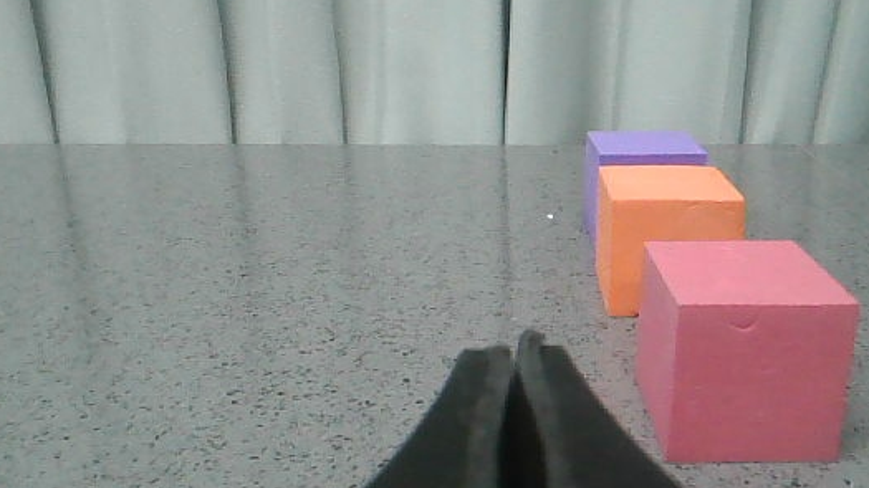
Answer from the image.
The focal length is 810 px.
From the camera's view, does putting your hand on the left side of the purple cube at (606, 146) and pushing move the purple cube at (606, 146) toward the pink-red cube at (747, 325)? Yes.
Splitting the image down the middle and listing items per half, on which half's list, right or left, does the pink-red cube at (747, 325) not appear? Left.
